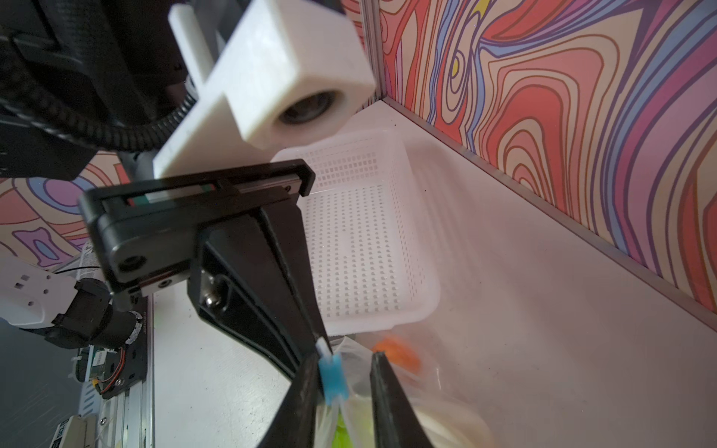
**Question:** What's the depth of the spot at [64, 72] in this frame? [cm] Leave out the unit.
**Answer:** 10.9

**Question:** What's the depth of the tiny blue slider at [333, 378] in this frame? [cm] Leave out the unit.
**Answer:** 9.7

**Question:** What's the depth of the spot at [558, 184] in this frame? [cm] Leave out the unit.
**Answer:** 43.0

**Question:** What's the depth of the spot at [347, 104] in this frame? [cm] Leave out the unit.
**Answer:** 7.4

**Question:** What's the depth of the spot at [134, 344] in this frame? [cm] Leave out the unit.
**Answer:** 45.8

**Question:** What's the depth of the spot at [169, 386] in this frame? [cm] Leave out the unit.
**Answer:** 41.1

